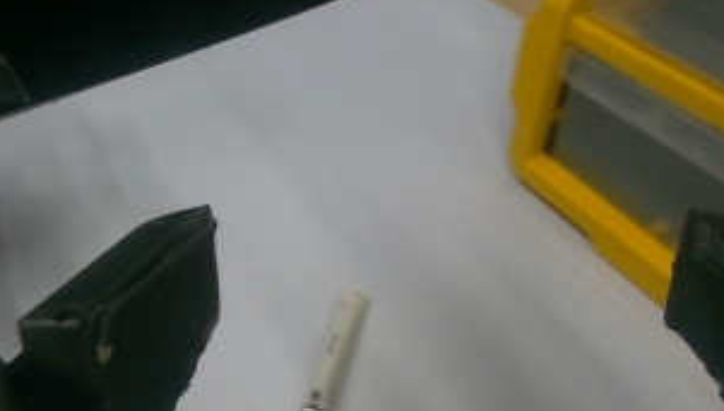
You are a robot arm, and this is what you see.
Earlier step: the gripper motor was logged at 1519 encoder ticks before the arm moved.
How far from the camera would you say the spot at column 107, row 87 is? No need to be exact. The picture puts the spot at column 107, row 87 at a depth of 420 millimeters.
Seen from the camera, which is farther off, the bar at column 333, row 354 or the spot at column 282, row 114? Measured from the camera, the farther of the bar at column 333, row 354 and the spot at column 282, row 114 is the spot at column 282, row 114.
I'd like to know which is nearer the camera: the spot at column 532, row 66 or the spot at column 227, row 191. Comparing the spot at column 532, row 66 with the spot at column 227, row 191, the nearer to the camera is the spot at column 532, row 66.
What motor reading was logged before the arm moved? 1519 encoder ticks
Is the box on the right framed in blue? No, its frame is yellow.
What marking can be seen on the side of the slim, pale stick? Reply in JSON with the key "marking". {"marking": "small dark marks"}
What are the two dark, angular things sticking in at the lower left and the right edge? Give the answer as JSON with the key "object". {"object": "gripper fingers"}
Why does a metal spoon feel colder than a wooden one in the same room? Metal conducts heat away from your hand faster than wood does.
